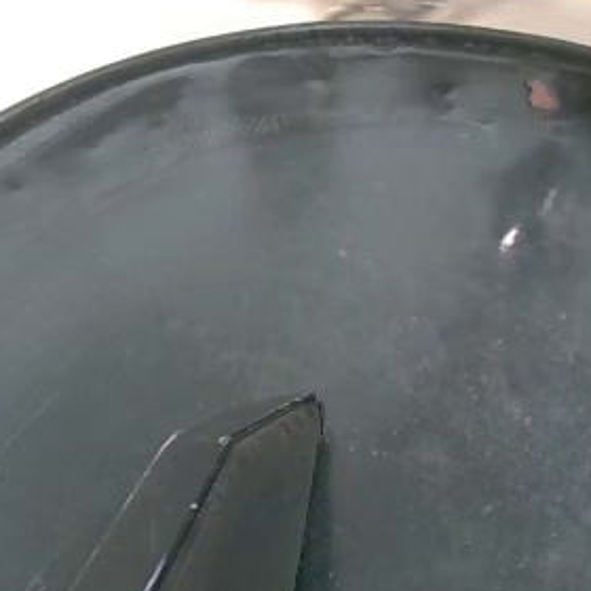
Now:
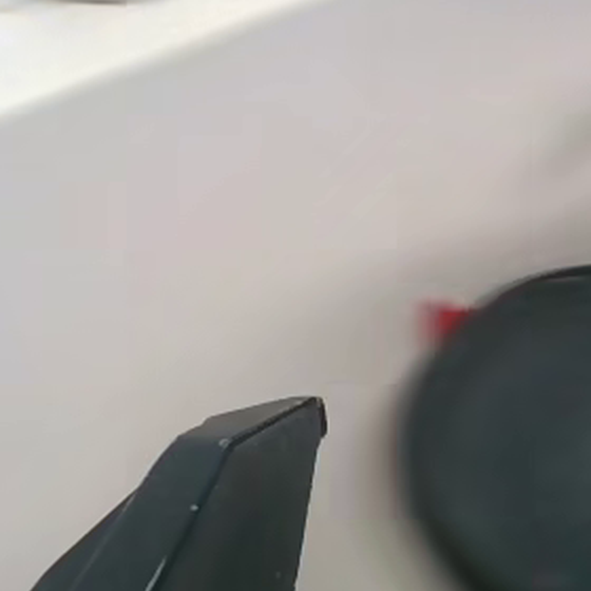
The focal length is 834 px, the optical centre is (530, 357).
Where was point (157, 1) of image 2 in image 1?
out of view
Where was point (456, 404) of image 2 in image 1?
out of view
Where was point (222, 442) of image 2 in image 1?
on the gripper
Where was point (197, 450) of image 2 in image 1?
on the gripper
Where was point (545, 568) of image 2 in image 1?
out of view
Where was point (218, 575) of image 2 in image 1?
on the gripper
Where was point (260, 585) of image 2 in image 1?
on the gripper
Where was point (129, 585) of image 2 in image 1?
on the gripper
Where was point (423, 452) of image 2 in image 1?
out of view
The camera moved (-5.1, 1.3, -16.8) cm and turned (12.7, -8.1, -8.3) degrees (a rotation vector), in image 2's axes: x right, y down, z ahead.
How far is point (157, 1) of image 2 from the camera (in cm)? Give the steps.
In image 1: out of view, so can't triangulate
Depth by eye ≈ 60.2 cm
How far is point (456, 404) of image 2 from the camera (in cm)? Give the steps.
In image 1: out of view, so can't triangulate
Depth by eye ≈ 27.3 cm
